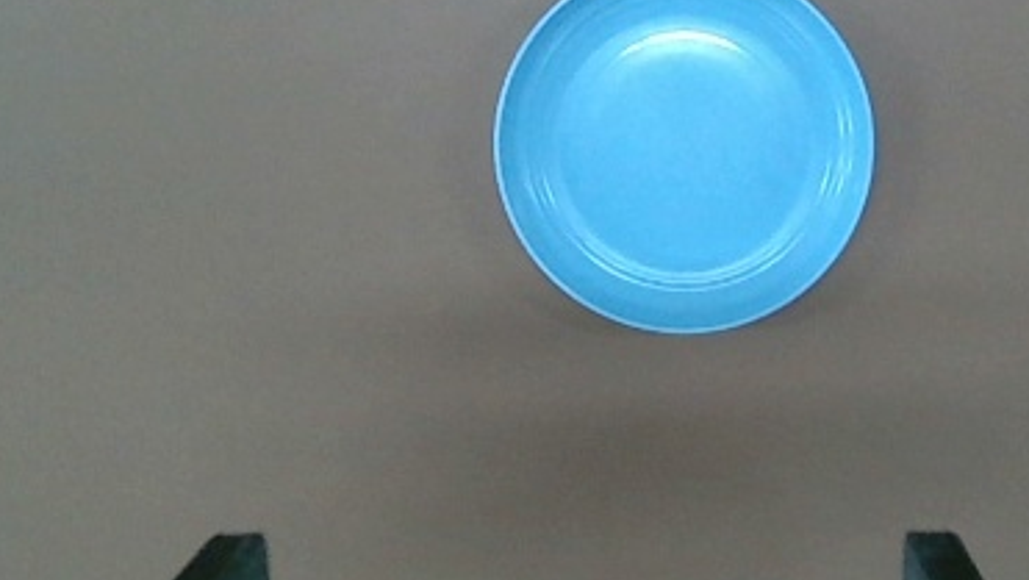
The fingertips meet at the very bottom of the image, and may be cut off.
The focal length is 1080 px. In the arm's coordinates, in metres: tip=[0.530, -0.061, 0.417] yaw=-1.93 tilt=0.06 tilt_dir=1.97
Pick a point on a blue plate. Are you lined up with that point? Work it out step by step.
Blue plate: pixel (683, 117)
Going straight down, the gripper lands at: (671, 167)
Gap right in the picture ~ 0.007 m
Gap up in the picture ~ 0.027 m
Picture right, in the arm's axes = (cos(yaw), sin(yaw)) = (cos(-1.93), sin(-1.93)) = (-0.352, -0.936)
Picture up, in the arm's axes = (-sin(yaw), cos(yaw)) = (0.936, -0.352)
Move = gap right * picture right + gap up * picture up = 0.007 * (-0.352, -0.936) + 0.027 * (0.936, -0.352) = (0.023, -0.016) m
New position = tip + move = (0.530, -0.061) + (0.023, -0.016) = (0.553, -0.077) m
Distance to move = sqrt(0.023**2 + (-0.016)**2) = 0.028 m
Lined up (within 0.02 m)? 0.028 >= 0.02, so no
